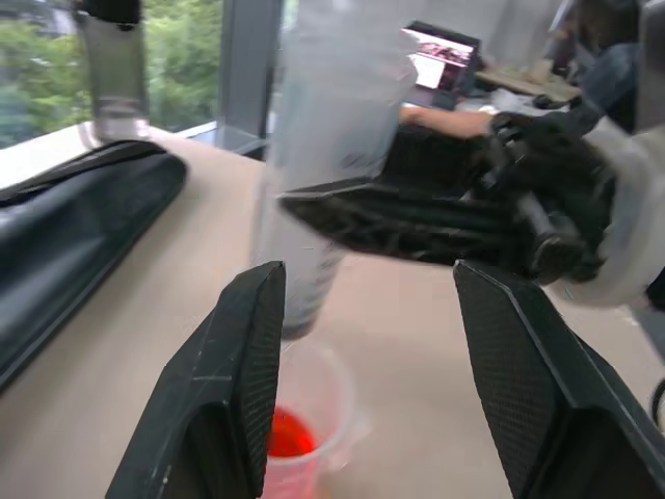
### how far away is point <483, 225> from the camera in this shot
12.4cm

### Quick one: point <283, 295> or the syringe @ <323, 156>, which is farther out from the camera?
the syringe @ <323, 156>

### Does point <36, 338> sit beyond the 10cm mark from the camera? Return a boolean.
true

### Checking: how far is point <43, 326> from my camera right now?
26.0cm

### Find the distance between point <302, 298> and the camera.
16.8cm

### Which of point <632, 56> and point <182, 251> is at the greater distance from the camera?
point <182, 251>

### Judging from the image, how far is point <632, 56> from the syringe @ <323, 156>?
8.9cm

